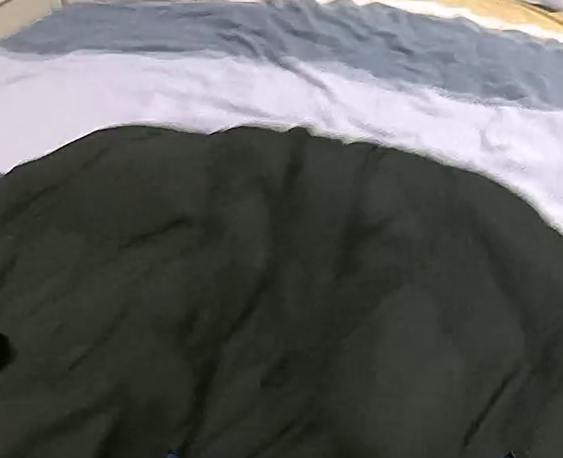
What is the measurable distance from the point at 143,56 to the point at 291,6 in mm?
271

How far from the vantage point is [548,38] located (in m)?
0.667

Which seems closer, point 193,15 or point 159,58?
point 159,58

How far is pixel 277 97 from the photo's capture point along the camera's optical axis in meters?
0.481

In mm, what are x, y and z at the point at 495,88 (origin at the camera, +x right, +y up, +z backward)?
(234, 169, -487)

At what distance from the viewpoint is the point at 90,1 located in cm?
95.5

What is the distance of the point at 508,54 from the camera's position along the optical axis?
0.578 metres

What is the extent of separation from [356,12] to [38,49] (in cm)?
54.6

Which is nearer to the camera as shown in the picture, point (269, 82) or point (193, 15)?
point (269, 82)

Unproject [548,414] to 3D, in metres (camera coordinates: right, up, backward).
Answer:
(0.083, -0.055, -0.123)

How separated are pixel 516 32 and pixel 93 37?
699 mm

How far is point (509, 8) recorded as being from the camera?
0.763 meters

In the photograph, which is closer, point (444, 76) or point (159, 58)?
point (444, 76)

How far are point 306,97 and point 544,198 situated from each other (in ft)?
0.832

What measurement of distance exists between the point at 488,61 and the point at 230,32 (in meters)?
0.371

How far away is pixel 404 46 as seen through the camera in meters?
0.579

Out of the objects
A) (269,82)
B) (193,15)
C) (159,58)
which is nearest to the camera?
(269,82)

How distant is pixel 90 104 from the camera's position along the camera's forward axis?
0.529 meters

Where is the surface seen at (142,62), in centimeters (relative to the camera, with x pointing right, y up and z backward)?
(-19.4, 23.6, -61.6)

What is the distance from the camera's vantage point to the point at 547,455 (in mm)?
112

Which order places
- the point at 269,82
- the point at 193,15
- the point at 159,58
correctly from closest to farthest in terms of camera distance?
1. the point at 269,82
2. the point at 159,58
3. the point at 193,15

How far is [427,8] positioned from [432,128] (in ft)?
1.500

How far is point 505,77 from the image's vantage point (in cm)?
51.1
